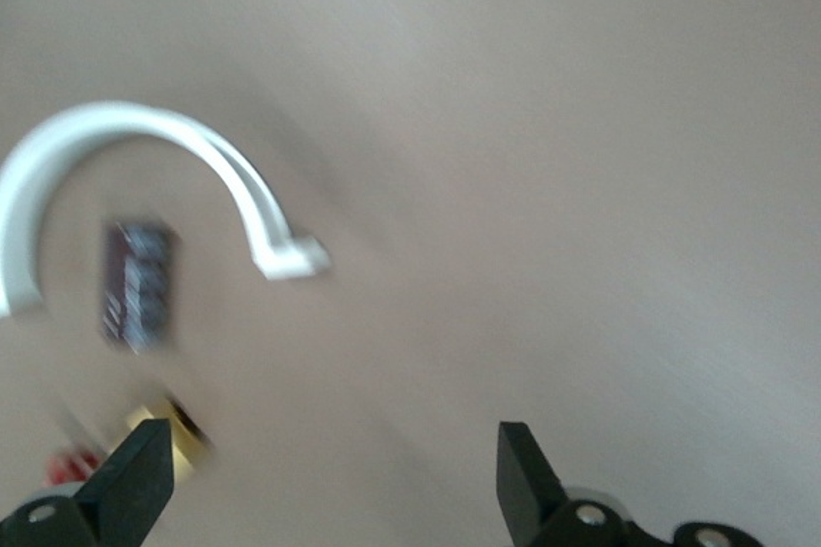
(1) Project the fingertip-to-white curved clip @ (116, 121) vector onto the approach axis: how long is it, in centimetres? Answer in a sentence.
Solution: That'd be 12.3 centimeters.
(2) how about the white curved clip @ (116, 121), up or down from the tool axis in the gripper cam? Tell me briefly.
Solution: Needs to go up.
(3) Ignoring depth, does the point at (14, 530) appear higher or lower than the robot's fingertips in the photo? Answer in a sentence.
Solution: The point at (14, 530) is lower in the photo.
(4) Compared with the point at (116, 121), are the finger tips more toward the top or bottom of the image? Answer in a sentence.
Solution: The finger tips are nearer the bottom of the image than the point at (116, 121).
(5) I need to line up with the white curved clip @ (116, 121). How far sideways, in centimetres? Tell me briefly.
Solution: Just about 11.8 centimeters to the left.
